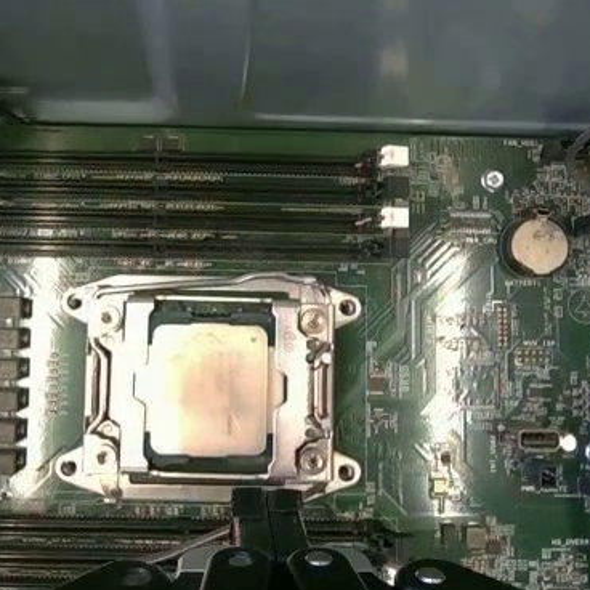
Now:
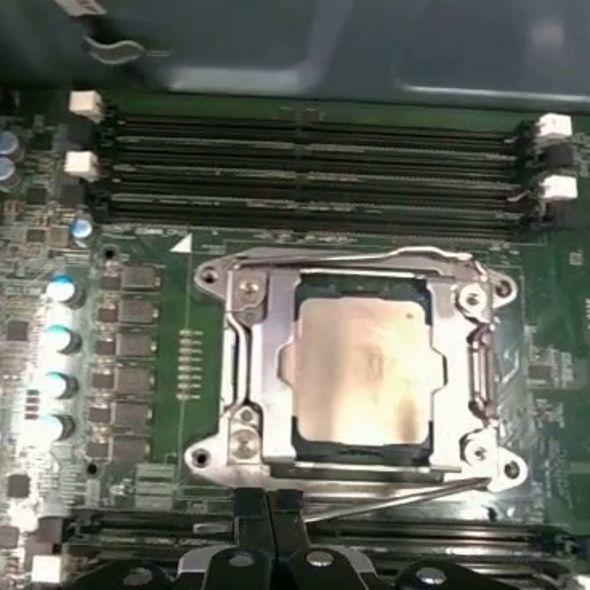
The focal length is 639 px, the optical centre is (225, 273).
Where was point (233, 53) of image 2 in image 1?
[87, 91]
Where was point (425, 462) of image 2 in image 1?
[264, 470]
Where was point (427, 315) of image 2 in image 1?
[270, 337]
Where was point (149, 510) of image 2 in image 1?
[25, 513]
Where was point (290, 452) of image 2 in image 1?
[144, 463]
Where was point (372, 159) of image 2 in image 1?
[228, 186]
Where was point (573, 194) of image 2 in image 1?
[405, 225]
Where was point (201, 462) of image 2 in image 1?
[68, 471]
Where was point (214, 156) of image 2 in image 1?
[76, 188]
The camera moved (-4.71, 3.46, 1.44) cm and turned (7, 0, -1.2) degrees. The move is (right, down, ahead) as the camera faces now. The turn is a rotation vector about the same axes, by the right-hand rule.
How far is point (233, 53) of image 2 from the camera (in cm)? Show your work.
Match in image 1: (87, 91)
Lens distortion: small
With the camera's turn undone = (87, 91) rotated by (-7, 0, 1.2) degrees = (94, 170)
Parallax in x = 94 - 233 = -139 px
Pixels from centre = 94 - 225 = -131 px
Depth = (focal length * move right - pixels from centre * move ahead) / parallax = (639 * (-4.71) - (-131) * 1.44) / (-139) = (-3009.69 - (-188.64)) / (-139) = -2821.05 / (-139) = 20.3 cm
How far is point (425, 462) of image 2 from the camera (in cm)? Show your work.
Match in image 1: (264, 470)
Lens distortion: small
With the camera's turn undone = (264, 470) rotated by (-7, 0, 1.2) degrees = (261, 560)
Parallax in x = 261 - 425 = -164 px
Pixels from centre = 261 - 225 = 36 px
Depth = (focal length * move right - pixels from centre * move ahead) / parallax = (639 * (-4.71) - 36 * 1.44) / (-164) = (-3009.69 - 51.84) / (-164) = -3061.53 / (-164) = 18.7 cm
